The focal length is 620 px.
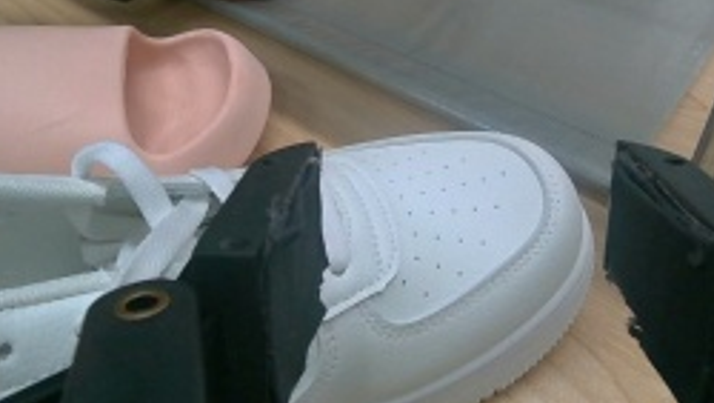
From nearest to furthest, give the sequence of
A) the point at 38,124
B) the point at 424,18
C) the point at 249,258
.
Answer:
the point at 249,258 < the point at 38,124 < the point at 424,18

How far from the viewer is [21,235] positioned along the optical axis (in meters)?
0.191

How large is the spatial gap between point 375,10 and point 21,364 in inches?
11.34

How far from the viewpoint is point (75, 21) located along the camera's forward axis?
40.7 centimetres

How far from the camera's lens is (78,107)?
25.5 centimetres

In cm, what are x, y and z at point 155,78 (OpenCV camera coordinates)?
(-9.8, -6.1, 31.0)

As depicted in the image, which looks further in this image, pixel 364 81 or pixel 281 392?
pixel 364 81

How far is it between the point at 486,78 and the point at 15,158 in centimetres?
21.6

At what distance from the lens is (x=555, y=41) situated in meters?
0.333

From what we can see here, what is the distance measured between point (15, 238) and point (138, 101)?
4.75 inches

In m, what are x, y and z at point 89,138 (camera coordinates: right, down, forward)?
(-0.104, -0.025, 0.252)

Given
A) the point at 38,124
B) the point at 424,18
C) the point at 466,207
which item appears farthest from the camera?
the point at 424,18

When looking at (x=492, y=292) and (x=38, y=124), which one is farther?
(x=38, y=124)

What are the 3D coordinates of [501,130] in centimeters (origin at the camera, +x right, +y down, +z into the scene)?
(7.0, -3.5, 29.4)

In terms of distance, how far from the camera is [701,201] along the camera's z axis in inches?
3.00

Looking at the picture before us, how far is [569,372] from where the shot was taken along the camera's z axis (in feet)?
0.719

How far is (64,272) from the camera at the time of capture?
0.214 m

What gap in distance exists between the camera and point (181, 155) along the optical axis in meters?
0.264

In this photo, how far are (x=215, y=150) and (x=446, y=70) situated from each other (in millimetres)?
132

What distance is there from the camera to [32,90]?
0.252 meters

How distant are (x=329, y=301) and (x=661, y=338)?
103mm

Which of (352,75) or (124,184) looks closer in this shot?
(124,184)

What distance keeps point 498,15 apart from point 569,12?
0.042 meters
